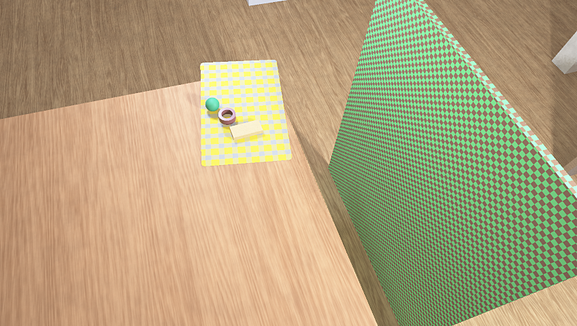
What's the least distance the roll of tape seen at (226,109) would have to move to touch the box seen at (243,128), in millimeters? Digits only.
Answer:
18
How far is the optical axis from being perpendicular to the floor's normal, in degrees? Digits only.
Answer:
57
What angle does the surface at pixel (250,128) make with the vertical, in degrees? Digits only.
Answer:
90
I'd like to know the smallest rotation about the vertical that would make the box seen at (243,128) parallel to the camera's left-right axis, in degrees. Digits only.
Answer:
21
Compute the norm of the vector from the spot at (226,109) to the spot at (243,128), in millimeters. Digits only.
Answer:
80
